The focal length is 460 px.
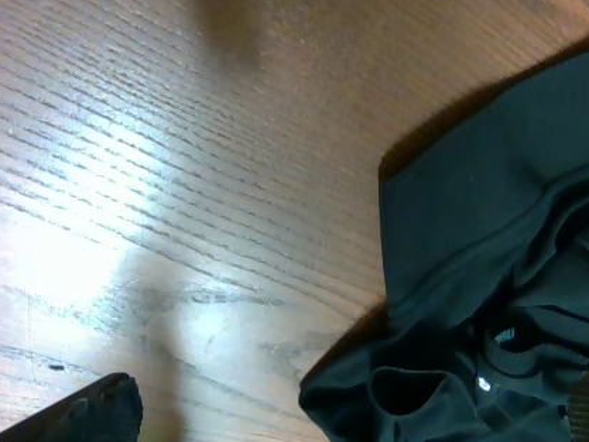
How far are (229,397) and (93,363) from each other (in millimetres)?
76

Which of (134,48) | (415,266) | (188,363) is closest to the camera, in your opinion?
(134,48)

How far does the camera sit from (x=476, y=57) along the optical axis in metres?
0.201

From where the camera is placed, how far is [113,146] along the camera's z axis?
201 mm

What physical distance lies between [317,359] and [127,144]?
156 mm

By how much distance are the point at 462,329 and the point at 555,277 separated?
0.191ft

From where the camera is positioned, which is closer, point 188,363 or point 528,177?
point 528,177

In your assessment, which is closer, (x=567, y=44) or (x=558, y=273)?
(x=567, y=44)

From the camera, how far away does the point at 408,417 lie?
9.92 inches

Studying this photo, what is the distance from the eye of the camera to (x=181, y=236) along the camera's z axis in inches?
8.78

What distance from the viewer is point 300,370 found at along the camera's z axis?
272mm

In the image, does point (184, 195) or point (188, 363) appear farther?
point (188, 363)

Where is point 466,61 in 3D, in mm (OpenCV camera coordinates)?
(78, -73, 202)

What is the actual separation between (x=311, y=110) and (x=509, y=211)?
11.0cm

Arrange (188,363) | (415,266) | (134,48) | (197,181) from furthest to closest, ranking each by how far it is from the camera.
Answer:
(188,363)
(415,266)
(197,181)
(134,48)

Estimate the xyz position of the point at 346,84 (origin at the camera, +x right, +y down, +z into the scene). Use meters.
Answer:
(0.023, -0.060, 0.200)

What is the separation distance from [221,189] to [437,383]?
154 mm

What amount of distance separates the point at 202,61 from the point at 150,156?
0.150ft

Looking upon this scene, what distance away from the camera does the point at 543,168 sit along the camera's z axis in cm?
21.8

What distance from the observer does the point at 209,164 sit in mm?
209

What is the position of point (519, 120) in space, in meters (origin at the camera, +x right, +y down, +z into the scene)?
(0.108, -0.048, 0.209)

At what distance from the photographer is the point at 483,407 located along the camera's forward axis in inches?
10.47

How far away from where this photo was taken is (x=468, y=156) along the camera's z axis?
0.210 meters
